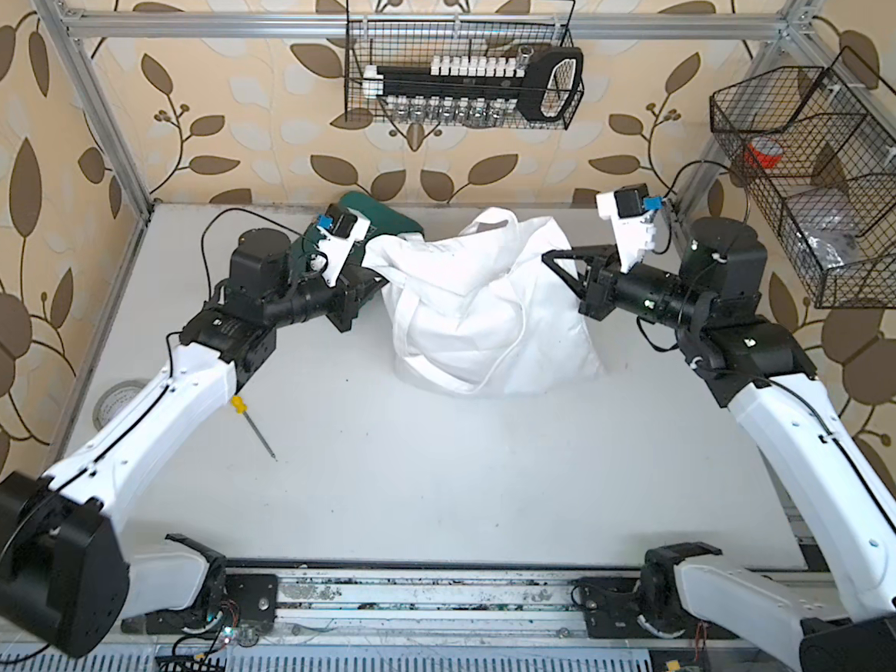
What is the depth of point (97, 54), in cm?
100.0
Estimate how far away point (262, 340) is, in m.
0.596
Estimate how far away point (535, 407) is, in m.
0.915
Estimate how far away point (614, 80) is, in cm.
102.9
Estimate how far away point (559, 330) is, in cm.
74.2
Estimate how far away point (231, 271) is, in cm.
59.7
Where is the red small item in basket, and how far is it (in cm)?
(766, 151), 89.1 cm
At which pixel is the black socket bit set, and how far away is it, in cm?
(545, 84), 85.2 cm
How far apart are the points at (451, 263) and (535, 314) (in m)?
0.130
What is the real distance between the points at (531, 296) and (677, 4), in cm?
58.4
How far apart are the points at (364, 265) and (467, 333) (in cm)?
16.9
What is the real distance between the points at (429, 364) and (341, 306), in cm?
22.7
